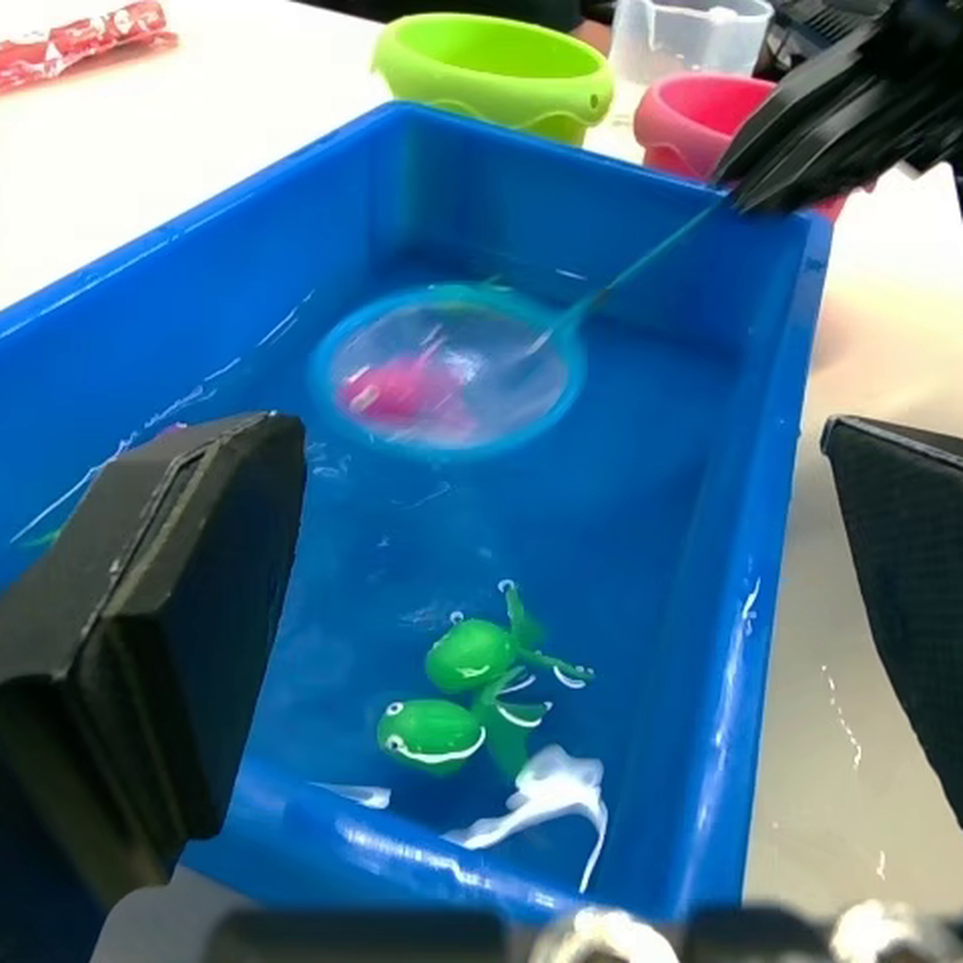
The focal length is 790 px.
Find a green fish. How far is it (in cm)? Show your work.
Position in the image: (428, 733)
Edge pixels: (393, 758), (544, 716)
Apparent span = √((544 − 393)² + (758 − 716)²) = 157 px
Actual span ≈ 3.6 cm
Depth = focal length × actual span / apparent span = 790 × 3.6 / 157 = 18.1 cm
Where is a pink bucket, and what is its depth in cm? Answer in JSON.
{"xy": [681, 145], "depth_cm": 26.8}
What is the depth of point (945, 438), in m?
0.08
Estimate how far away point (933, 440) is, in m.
0.08
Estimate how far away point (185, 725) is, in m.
0.06
